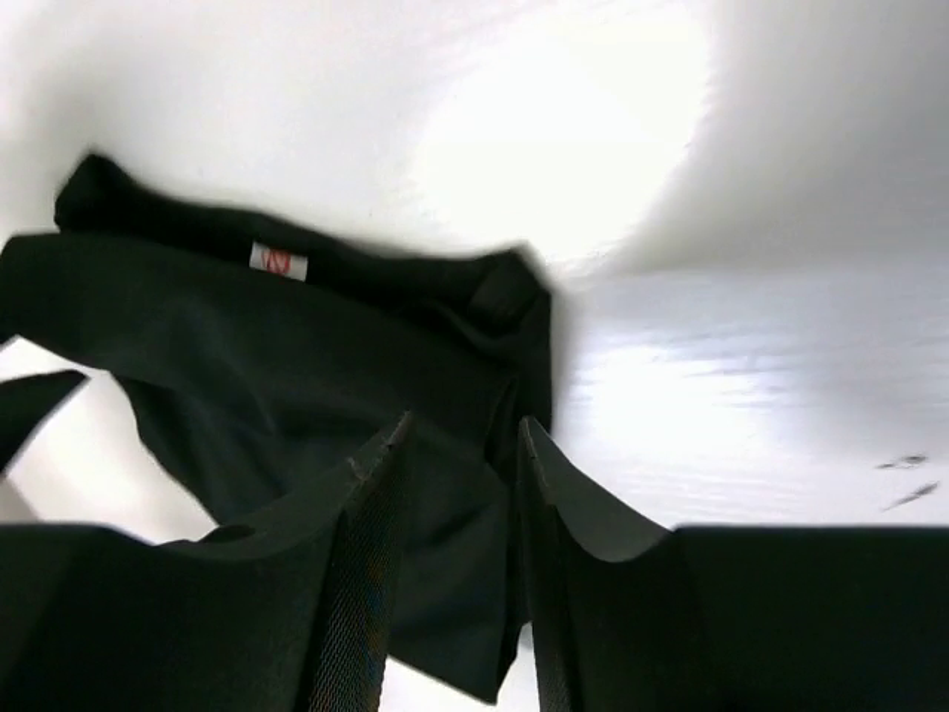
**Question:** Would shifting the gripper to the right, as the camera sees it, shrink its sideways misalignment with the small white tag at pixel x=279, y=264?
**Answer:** no

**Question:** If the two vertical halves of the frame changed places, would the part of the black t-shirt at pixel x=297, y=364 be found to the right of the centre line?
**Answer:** yes

